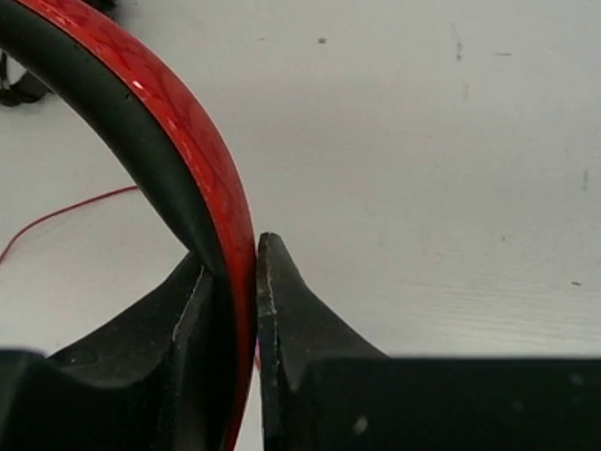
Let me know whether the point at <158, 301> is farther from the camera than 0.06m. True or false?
True.
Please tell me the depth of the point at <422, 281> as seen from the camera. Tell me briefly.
Roughly 0.425m from the viewpoint.
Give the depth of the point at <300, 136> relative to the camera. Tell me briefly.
It's about 0.483m away.
